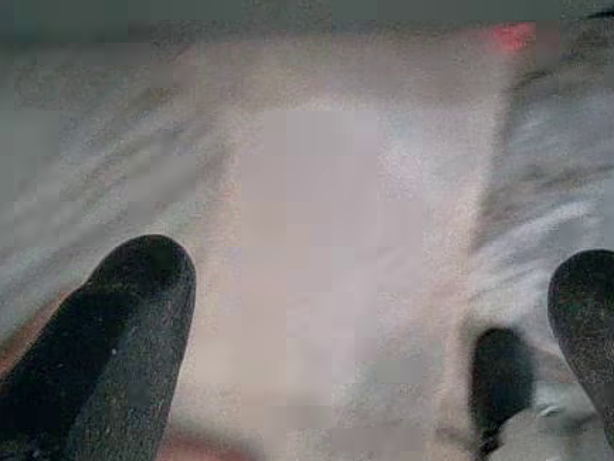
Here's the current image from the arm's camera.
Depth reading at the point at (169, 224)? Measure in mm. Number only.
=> 758
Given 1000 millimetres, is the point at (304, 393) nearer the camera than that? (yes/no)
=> Yes
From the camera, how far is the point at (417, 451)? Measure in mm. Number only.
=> 647
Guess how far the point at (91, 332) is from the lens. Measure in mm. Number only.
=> 71
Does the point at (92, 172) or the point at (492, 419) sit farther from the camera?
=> point at (92, 172)
